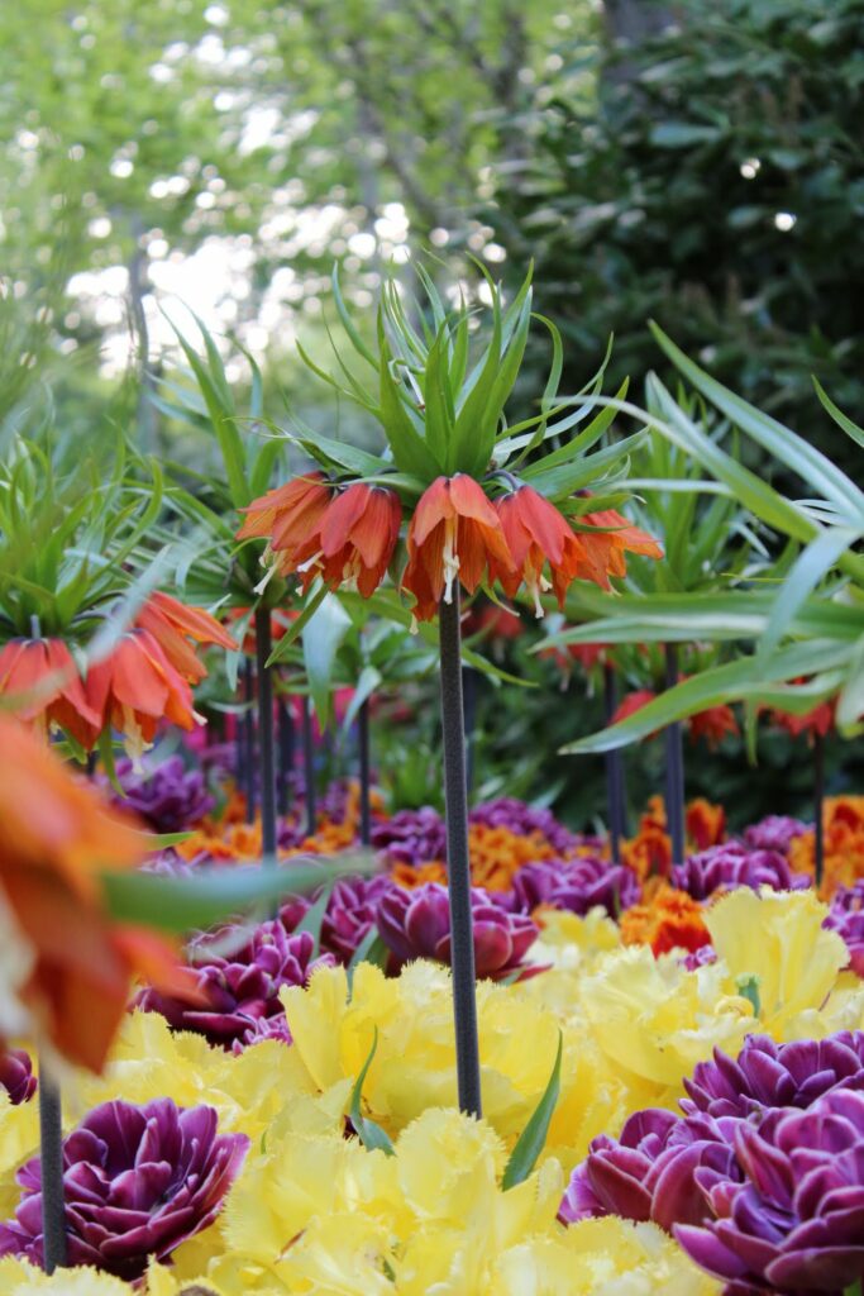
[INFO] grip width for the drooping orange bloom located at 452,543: 2.2 inches
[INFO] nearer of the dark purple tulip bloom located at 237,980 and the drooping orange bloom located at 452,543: the drooping orange bloom
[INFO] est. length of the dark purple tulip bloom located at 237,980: 4.1 inches
